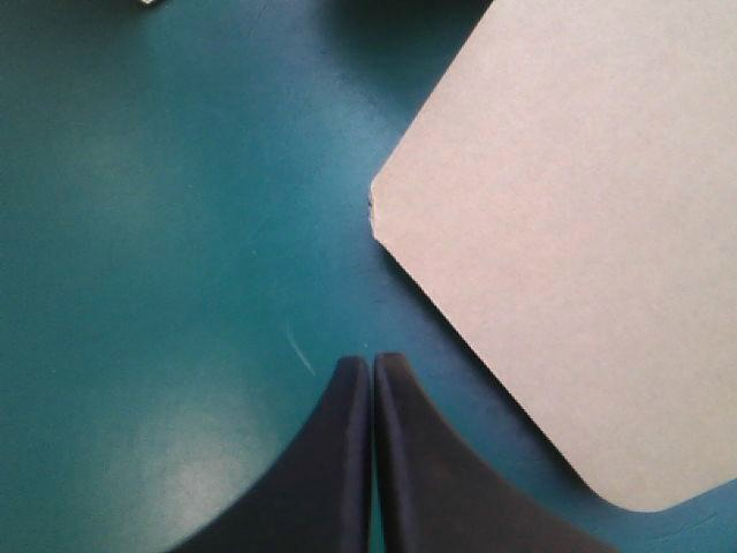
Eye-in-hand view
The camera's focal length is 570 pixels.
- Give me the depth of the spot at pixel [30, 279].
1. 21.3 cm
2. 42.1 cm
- 1.
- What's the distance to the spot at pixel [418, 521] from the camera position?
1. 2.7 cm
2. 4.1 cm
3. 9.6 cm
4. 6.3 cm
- 4.
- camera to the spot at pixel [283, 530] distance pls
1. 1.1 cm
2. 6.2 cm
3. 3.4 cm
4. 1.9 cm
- 2.
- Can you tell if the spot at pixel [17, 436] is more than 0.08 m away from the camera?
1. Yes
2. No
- 1.
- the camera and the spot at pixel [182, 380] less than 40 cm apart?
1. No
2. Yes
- 2.
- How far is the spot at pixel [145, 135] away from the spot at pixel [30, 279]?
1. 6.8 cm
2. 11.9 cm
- 1.
